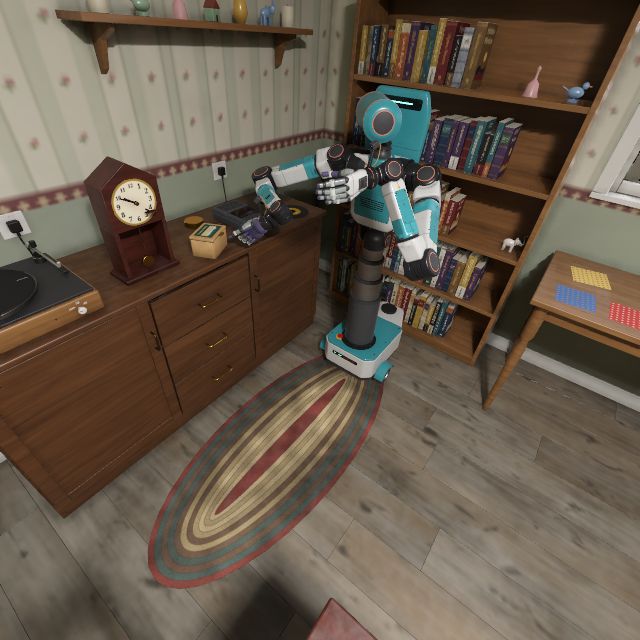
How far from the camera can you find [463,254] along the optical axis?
2.017 metres

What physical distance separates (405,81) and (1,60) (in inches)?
59.65

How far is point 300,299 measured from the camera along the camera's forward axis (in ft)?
6.963

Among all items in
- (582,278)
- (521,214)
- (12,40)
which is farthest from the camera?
(521,214)

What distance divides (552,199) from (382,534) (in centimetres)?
157.6

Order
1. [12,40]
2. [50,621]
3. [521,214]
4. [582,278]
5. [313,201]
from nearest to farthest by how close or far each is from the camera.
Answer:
[12,40] → [50,621] → [582,278] → [521,214] → [313,201]

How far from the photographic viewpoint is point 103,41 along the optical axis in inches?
46.50

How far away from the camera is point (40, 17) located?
1081 millimetres

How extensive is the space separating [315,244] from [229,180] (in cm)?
57.1

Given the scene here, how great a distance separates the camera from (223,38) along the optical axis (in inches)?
61.33

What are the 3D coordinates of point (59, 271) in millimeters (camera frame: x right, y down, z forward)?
(-863, -161, 1177)

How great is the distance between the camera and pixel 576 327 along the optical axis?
4.764 feet

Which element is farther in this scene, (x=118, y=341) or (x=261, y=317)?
(x=261, y=317)

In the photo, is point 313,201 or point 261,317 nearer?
point 261,317

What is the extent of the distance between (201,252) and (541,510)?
5.957ft

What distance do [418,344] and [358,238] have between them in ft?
2.603

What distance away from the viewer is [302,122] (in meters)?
2.165

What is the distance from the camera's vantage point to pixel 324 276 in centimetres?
289.4

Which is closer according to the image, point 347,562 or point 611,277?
point 347,562

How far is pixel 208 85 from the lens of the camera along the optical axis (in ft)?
5.227

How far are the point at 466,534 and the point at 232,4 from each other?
7.985 ft

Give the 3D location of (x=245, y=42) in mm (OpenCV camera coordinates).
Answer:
(-346, -1287, 1648)

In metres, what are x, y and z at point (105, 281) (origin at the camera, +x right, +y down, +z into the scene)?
(-0.776, -0.139, 1.286)
